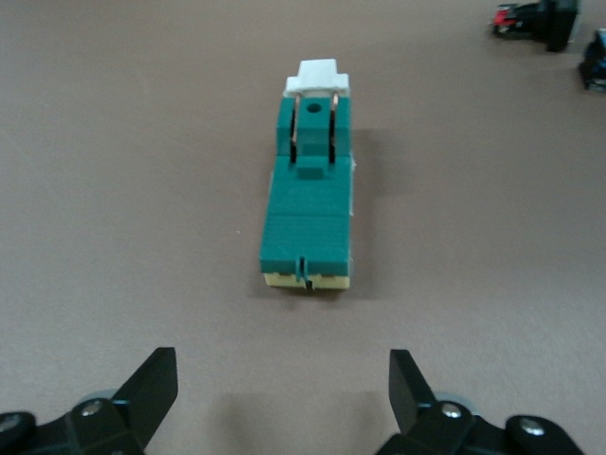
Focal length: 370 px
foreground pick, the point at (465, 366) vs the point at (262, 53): the point at (465, 366)
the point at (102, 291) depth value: 20 cm
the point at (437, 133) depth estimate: 26 cm
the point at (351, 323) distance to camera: 18 cm
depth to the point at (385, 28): 34 cm
